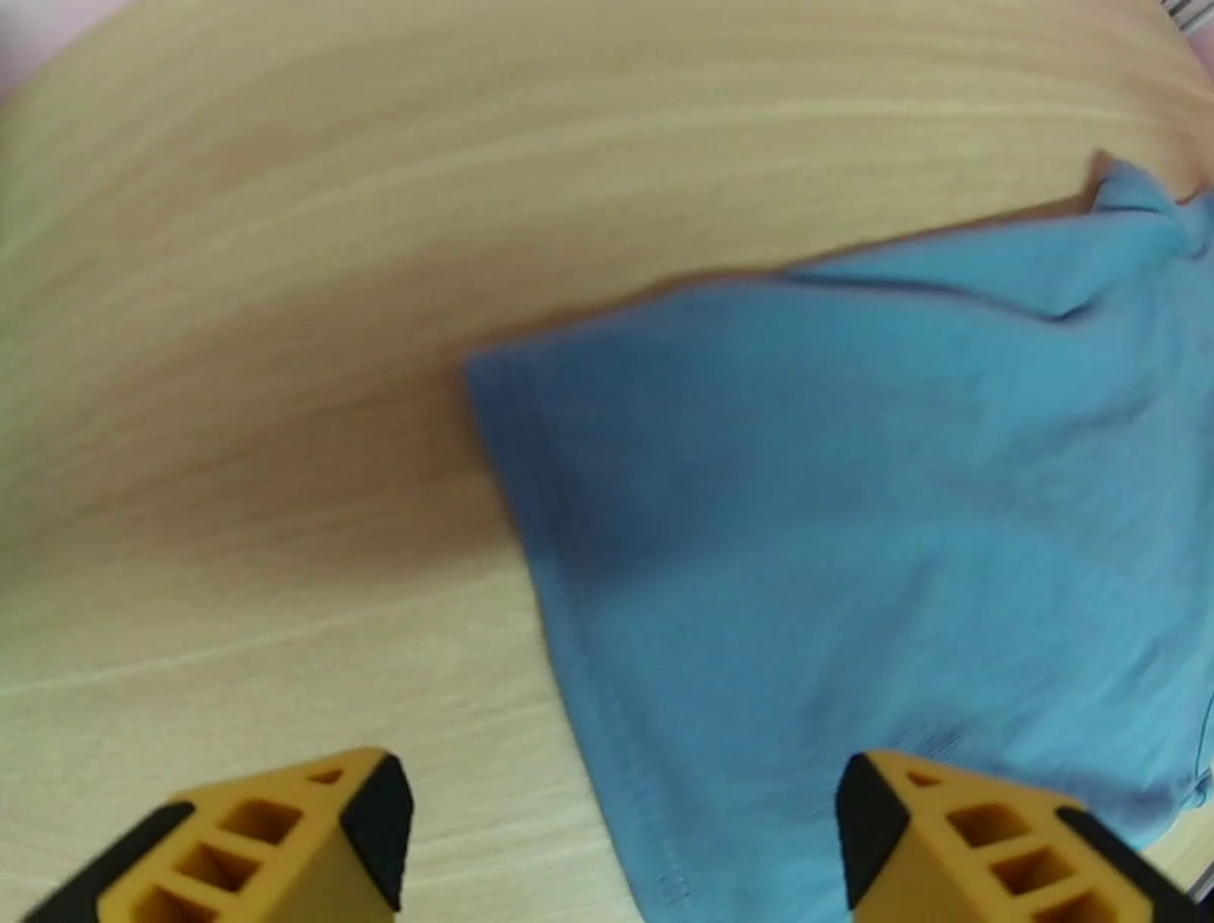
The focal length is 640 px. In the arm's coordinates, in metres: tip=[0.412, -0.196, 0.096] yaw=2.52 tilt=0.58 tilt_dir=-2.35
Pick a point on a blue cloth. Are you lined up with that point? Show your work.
Blue cloth: at (886, 495)
Spot straight below the gripper: (589, 674)
Offset right in the image ≈ 0.092 m
Offset up in the image ≈ 0.051 m
Image right, in the arm's axes = (cos(yaw), sin(yaw)) = (cos(2.52), sin(2.52)) = (-0.813, 0.582)
Image up, in the arm's axes = (-sin(yaw), cos(yaw)) = (-0.582, -0.813)
Move = offset right * image right + offset up * image up = 0.092 * (-0.813, 0.582) + 0.051 * (-0.582, -0.813) = (-0.104, 0.012) m
Target = tip + move = (0.412, -0.196) + (-0.104, 0.012) = (0.308, -0.184) m
Length of the move = sqrt((-0.104)^2 + 0.012^2) = 0.105 m
Lined up (within 0.02 m)? 0.105 >= 0.02, so no
